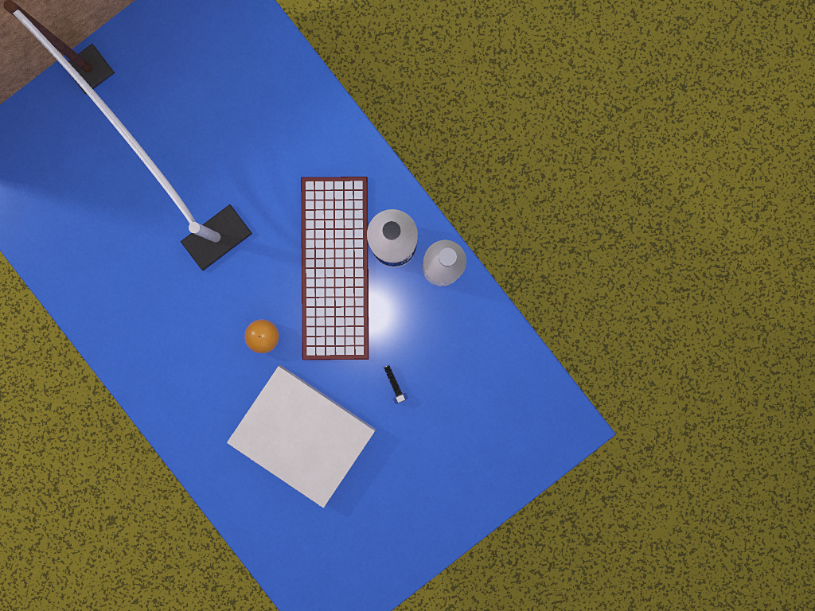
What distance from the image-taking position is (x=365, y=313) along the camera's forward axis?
191.6 cm

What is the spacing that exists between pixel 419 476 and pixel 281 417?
295 millimetres

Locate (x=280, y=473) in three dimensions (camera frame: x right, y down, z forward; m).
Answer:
(-0.244, 0.323, 1.885)

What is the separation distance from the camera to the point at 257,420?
1887 millimetres

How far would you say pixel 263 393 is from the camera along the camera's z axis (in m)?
1.89

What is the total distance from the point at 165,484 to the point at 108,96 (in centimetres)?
108.2

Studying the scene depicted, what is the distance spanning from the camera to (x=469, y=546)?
192.2cm

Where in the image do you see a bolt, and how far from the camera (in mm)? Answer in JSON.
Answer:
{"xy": [395, 386], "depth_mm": 1911}

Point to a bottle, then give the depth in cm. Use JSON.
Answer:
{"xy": [392, 238], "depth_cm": 162.1}

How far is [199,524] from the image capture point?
2563 millimetres

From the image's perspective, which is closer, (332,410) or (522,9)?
(332,410)

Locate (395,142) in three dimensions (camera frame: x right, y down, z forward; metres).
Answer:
(-0.032, -0.428, 2.580)

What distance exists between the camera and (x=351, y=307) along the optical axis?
1.92 metres

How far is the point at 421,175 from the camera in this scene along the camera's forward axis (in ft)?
8.46

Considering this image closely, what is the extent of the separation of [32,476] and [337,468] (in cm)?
109.3

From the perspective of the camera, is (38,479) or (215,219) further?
(38,479)

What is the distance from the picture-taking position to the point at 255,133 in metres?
1.94

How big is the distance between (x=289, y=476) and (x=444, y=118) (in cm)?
112.2
